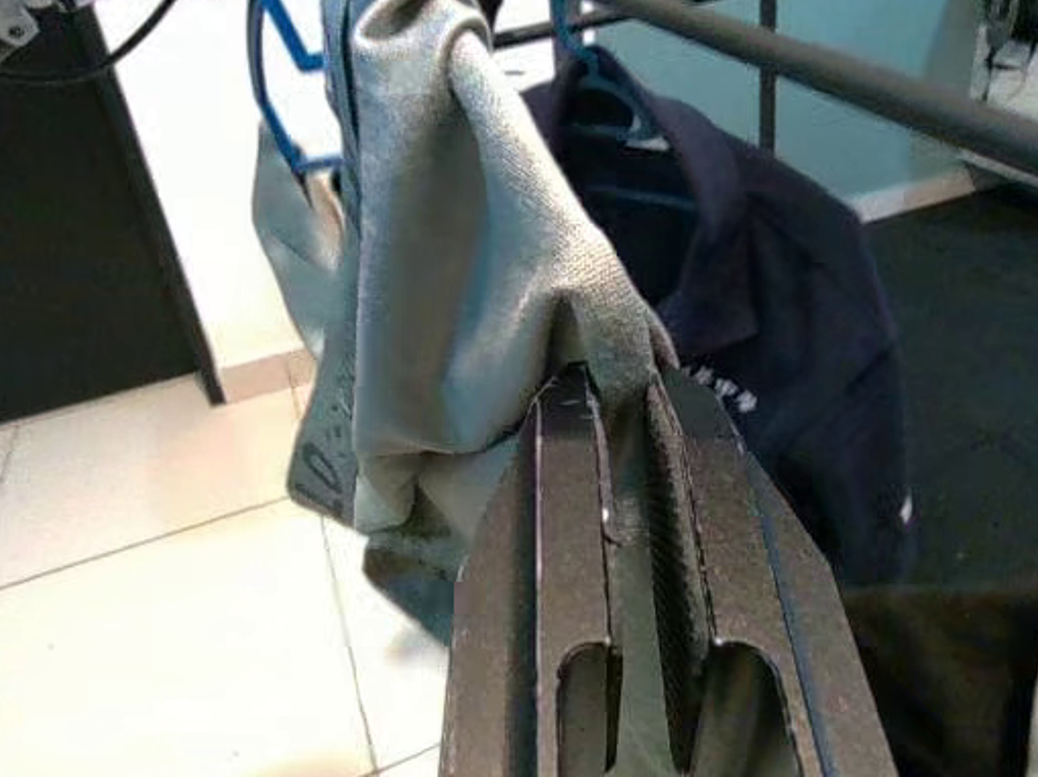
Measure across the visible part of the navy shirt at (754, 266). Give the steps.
Physical size ≈ 32.7 cm
Endpoints: (644, 88), (911, 517)
Size in the image = sqrt((911 - 644)^2 + (517 - 88)^2) = 505 px
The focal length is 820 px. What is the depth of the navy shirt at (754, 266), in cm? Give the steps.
Depth = focal length * physical size / size in the image = 820 * 32.7 / 505 = 53.1 cm
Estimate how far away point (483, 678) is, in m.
0.064
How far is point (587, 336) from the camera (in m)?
0.095
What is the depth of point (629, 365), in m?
0.094
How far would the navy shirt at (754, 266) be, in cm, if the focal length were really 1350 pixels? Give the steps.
Depth = focal length * physical size / size in the image = 1350 * 32.7 / 505 = 87.4 cm
